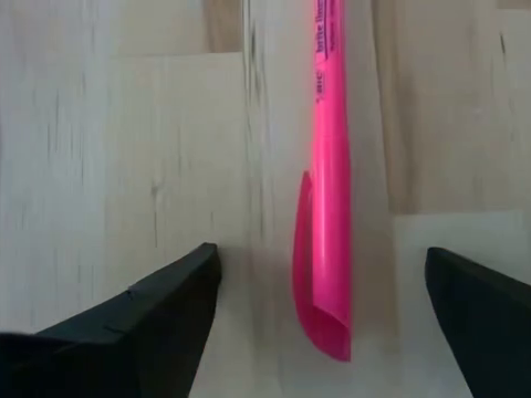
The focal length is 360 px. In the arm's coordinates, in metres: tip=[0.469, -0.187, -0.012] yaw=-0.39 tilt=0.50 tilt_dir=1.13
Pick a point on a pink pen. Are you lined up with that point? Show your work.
Pink pen: at (323, 199)
Going straight down, the gripper lands at: (330, 264)
Gap right in the picture ≈ -0.002 m
Gap up in the picture ≈ 0.019 m
Picture right, in the arm's axes = (cos(yaw), sin(yaw)) = (cos(-0.39), sin(-0.39)) = (0.925, -0.380)
Picture up, in the arm's axes = (-sin(yaw), cos(yaw)) = (0.380, 0.925)
Move = gap right × picture right + gap up × picture up = -0.002 × (0.925, -0.380) + 0.019 × (0.380, 0.925) = (0.005, 0.018) m
Target = tip + move = (0.469, -0.187) + (0.005, 0.018) = (0.474, -0.169) m
Distance to move = √(0.005² + 0.018²) = 0.019 m
Lined up (within 0.02 m)? 0.019 < 0.02, so yes
